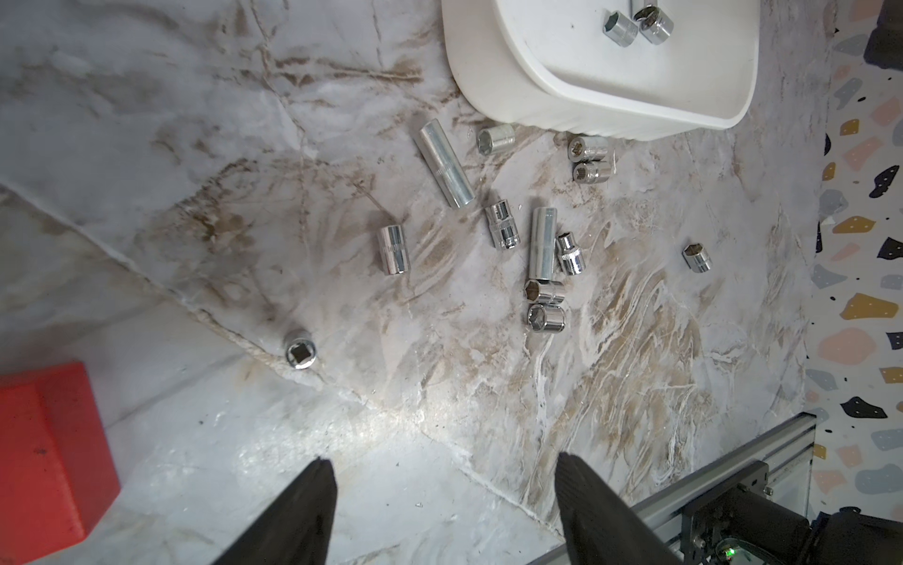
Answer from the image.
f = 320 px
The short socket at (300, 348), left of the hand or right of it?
left

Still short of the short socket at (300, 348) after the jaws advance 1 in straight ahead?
yes

